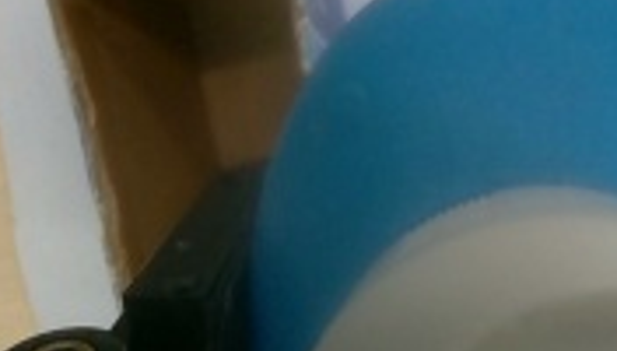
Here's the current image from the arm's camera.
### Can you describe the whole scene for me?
A large curved object, blue with an off-white inner area, fills the right side of the view. To its left are a black angular part and what looks like an open brown cardboard box with a pale outer side. The picture is blurry, and a strip of tan surface shows at the far left edge.

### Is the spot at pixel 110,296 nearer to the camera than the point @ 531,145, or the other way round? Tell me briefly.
Going with the point @ 531,145.

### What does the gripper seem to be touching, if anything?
Unclear, perhaps the blue and off-white object

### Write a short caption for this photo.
A blurry close-up of a rounded blue and off-white object beside a black part and an open cardboard box.

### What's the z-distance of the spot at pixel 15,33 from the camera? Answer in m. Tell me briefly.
That's 0.541 m.

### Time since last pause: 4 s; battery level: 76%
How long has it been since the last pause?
It has been 4 s since the last pause.

